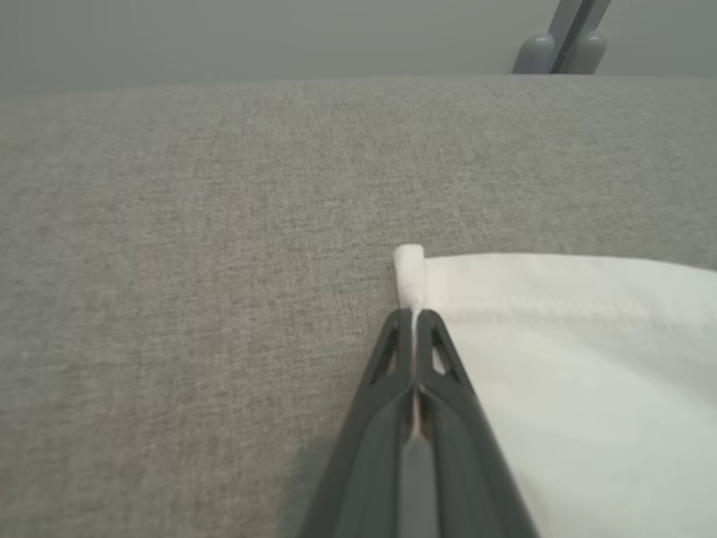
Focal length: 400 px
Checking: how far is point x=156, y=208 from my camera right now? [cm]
12.2
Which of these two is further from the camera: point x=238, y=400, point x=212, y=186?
point x=212, y=186
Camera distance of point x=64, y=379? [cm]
9.5
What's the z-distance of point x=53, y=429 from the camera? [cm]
8.9
